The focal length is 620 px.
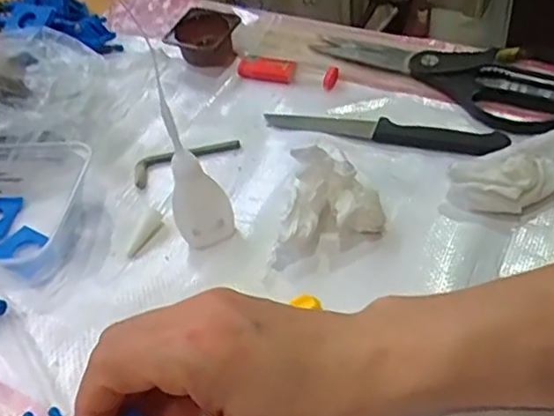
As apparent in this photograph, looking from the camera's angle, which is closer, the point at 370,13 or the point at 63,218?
the point at 63,218

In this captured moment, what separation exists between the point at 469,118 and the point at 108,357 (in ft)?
1.060

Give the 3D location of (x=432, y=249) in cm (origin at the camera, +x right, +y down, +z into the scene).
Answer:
(9.6, 2.6, 38.4)

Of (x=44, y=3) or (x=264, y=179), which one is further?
(x=44, y=3)

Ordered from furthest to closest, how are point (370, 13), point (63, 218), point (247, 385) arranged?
point (370, 13) → point (63, 218) → point (247, 385)

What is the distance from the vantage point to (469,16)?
236.9 centimetres

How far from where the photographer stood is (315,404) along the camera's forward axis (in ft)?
0.789

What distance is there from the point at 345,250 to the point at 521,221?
114mm

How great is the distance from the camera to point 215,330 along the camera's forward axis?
0.782ft

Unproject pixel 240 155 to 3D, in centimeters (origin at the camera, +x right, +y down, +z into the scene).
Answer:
(-2.7, -3.9, 46.5)

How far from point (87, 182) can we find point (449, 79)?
0.947 feet

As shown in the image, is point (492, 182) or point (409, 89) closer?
point (492, 182)

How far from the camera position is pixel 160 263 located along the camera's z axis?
0.401 m

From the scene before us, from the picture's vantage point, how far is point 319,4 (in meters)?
1.583

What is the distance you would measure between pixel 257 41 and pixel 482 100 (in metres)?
0.211

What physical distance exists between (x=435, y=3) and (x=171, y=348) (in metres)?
2.198

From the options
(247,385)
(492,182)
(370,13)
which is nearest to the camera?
(247,385)

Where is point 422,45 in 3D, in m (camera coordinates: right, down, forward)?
(0.123, -0.138, 0.529)

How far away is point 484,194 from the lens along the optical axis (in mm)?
386

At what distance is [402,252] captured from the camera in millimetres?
388

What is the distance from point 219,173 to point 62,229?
11.5cm

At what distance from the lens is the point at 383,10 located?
204.7 centimetres

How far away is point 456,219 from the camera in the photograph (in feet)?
1.289
